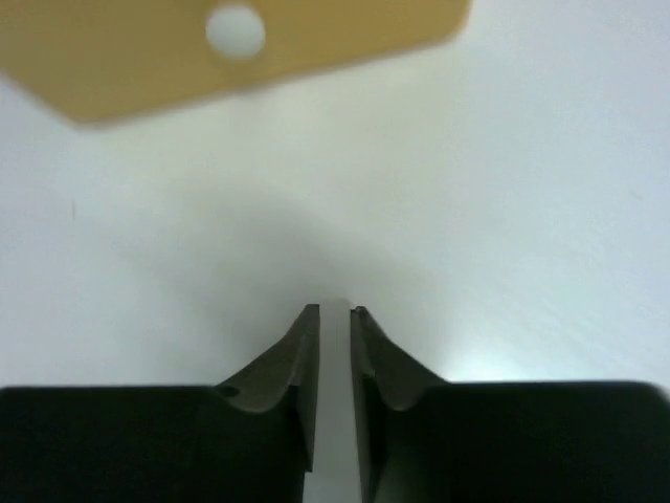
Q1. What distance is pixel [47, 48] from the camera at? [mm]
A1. 140

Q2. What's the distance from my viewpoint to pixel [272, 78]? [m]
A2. 0.182

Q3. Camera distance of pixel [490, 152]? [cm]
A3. 16.8

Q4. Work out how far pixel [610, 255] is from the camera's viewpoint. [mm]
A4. 152

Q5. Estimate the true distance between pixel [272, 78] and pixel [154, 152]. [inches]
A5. 2.5

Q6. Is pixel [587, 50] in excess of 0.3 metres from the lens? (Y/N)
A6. N

